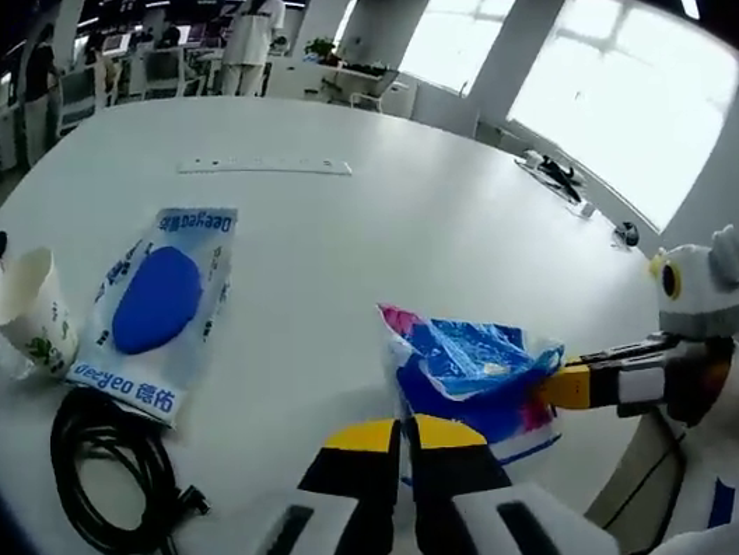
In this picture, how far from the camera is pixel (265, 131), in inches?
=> 22.0
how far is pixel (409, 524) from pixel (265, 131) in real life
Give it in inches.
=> 26.9
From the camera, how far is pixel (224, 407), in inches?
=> 6.7
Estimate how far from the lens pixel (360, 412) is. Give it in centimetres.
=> 19.8
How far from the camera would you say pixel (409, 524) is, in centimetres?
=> 14.0
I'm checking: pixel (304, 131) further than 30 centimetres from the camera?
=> yes
